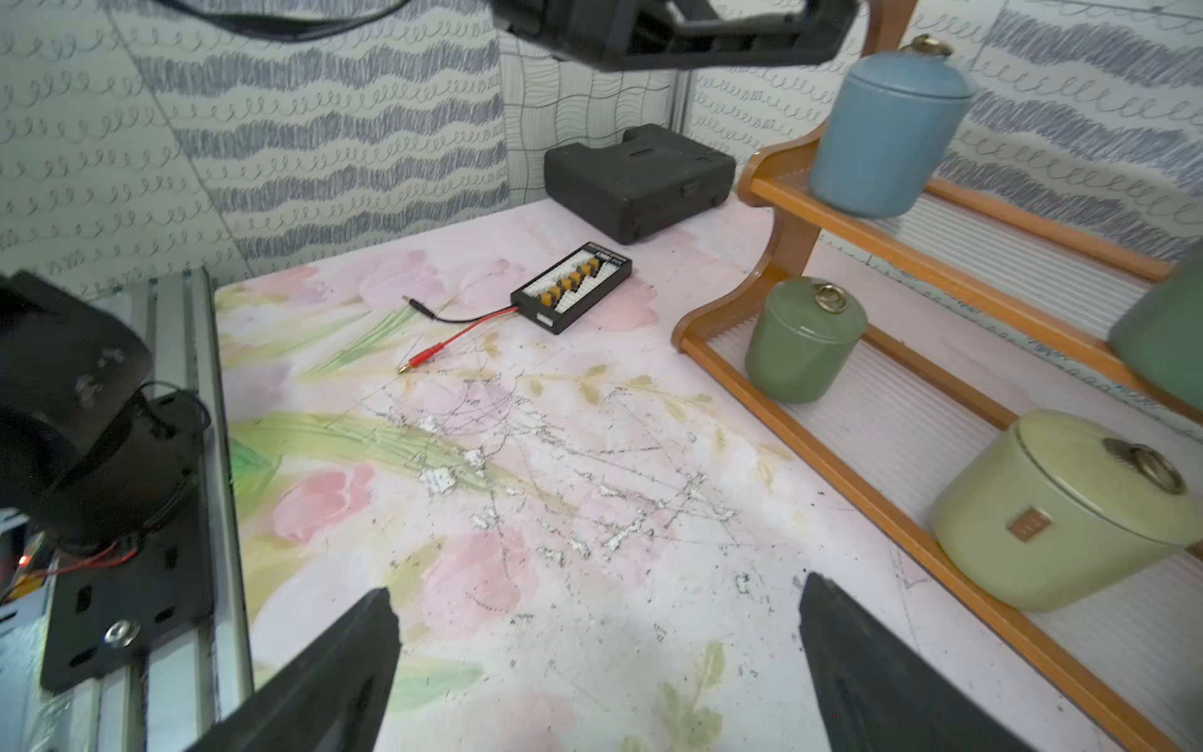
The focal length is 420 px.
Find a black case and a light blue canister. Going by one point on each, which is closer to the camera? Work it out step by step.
Black case: pixel (632, 186), depth ≈ 53.8 cm
Light blue canister: pixel (904, 98), depth ≈ 25.1 cm
Compare the depths: 25.1 < 53.8
Closer to the camera: light blue canister
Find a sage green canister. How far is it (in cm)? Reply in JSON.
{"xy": [812, 324], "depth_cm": 31.3}
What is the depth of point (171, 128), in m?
0.407
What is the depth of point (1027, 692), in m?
0.244
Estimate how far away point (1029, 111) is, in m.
0.416
